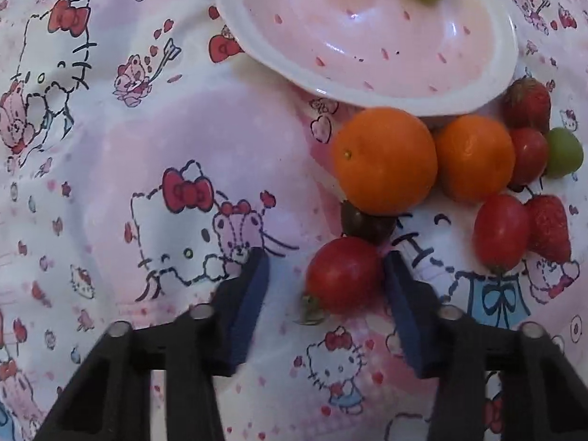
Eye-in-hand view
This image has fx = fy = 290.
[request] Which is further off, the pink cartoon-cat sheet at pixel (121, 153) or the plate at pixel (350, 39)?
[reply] plate
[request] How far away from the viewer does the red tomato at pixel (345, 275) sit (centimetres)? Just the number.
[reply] 10.4
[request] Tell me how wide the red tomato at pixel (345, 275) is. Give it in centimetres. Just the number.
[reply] 3.1
